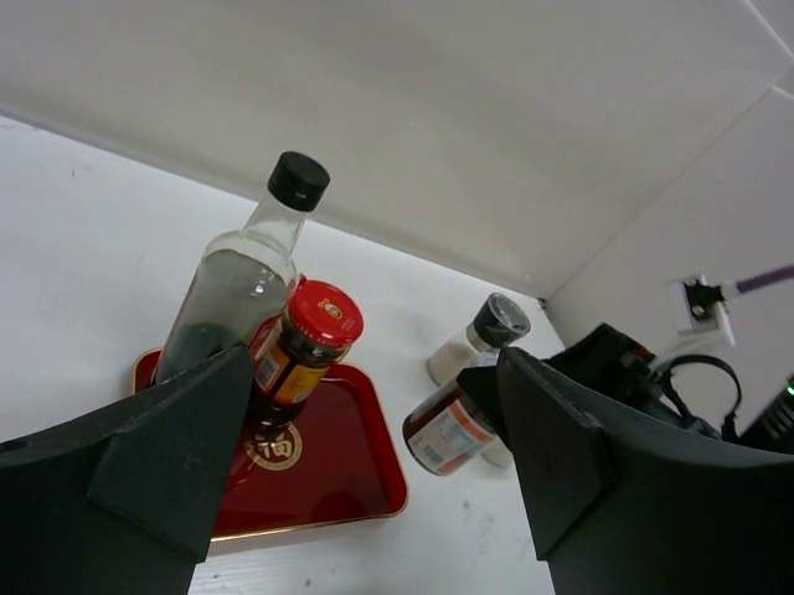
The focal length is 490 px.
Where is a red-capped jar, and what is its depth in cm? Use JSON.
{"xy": [320, 322], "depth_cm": 36.5}
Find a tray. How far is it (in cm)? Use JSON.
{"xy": [331, 471], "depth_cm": 44.4}
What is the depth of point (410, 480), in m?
0.489
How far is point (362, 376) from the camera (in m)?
0.526
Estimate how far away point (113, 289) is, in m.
0.452
